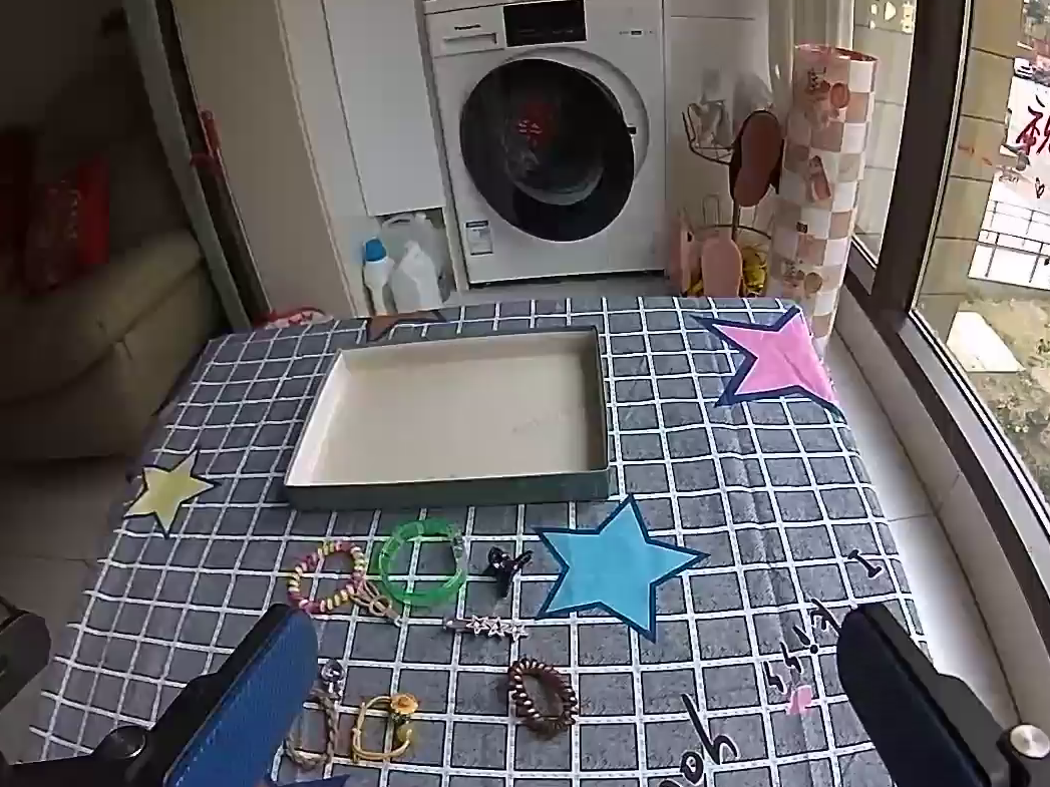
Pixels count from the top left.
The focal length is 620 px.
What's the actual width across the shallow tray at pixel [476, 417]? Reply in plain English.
About 12.0 inches, judging by the image.

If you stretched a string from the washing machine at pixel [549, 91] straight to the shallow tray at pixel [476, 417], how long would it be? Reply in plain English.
Roughly 42.9 inches.

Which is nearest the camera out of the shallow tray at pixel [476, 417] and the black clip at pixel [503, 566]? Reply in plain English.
The black clip is closest.

